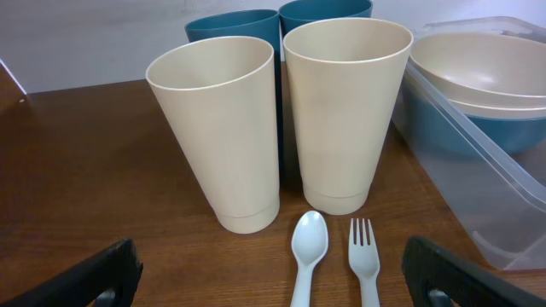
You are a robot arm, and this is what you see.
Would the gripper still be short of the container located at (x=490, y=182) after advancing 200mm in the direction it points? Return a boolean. false
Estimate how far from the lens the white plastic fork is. about 245mm
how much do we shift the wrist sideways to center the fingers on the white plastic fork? right 80mm
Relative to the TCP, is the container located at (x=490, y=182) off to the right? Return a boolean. true
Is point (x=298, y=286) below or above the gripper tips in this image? below
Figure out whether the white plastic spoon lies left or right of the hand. right
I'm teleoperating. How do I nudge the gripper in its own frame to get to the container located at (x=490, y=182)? right 163mm / down 38mm / forward 106mm
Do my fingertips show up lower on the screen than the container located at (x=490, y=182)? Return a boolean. true
